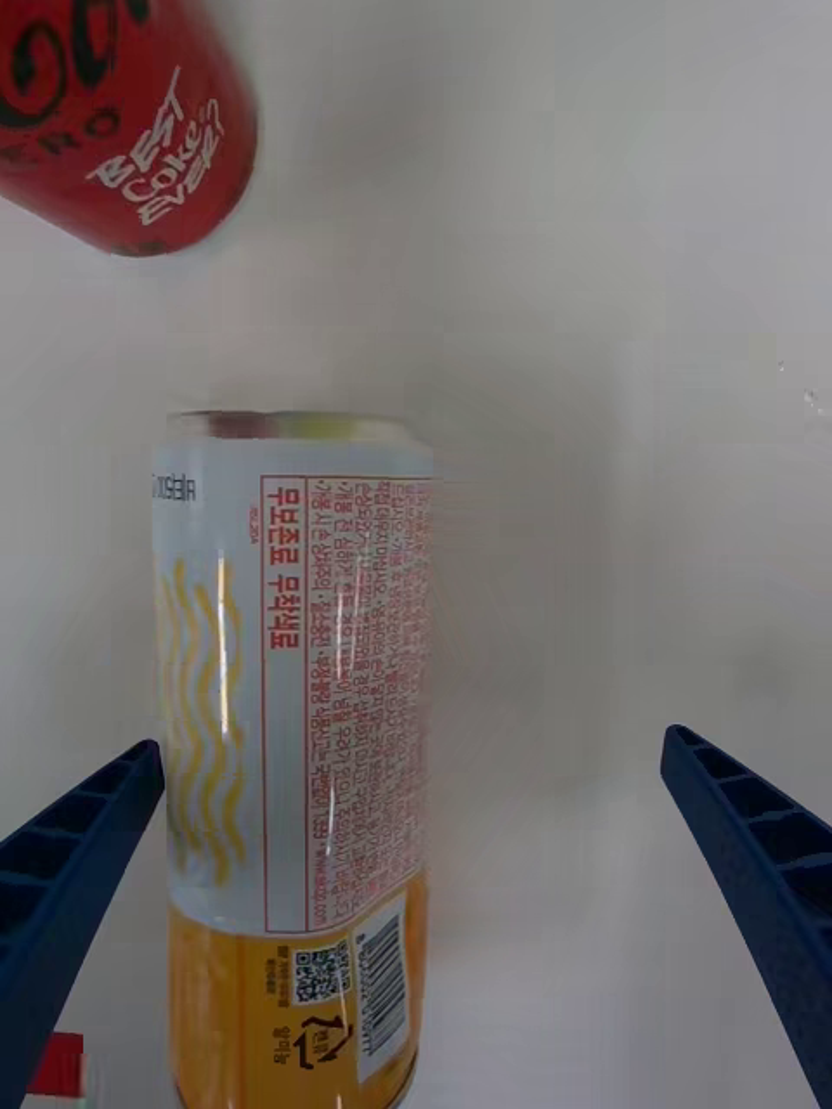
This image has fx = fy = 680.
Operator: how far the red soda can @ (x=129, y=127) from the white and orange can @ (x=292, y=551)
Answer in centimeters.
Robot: 7.0
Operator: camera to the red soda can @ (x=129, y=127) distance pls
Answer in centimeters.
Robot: 10.4
